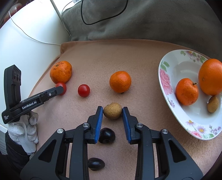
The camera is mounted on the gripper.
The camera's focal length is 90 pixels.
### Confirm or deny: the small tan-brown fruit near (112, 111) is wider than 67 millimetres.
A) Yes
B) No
B) No

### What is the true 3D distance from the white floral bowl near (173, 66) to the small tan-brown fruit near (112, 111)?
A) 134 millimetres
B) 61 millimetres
A) 134 millimetres

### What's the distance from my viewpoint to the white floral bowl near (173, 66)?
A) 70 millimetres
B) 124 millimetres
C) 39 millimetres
B) 124 millimetres

